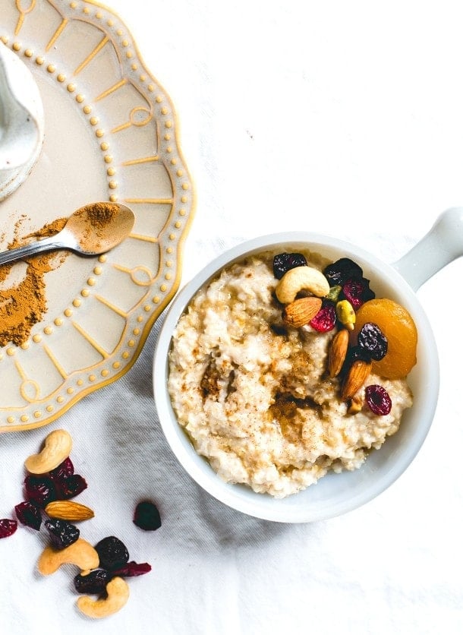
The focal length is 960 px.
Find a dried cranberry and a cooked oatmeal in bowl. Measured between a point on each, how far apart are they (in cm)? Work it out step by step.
Dried cranberry: pixel (132, 569), depth ≈ 47.8 cm
Cooked oatmeal in bowl: pixel (294, 378), depth ≈ 43.5 cm
Offset in the image plane ≈ 12.5 cm
Depth offset = 47.8 - 43.5 = 4.3 cm
Straight-line distance = √(offset in the image plane² + depth offset²) = √(12.5² + 4.3²) = 13.2 cm
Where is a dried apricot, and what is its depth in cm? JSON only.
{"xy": [393, 333], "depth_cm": 42.7}
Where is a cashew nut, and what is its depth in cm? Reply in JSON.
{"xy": [68, 557], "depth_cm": 46.9}
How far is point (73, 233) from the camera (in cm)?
44.8
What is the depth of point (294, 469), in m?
0.442
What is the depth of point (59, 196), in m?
0.451
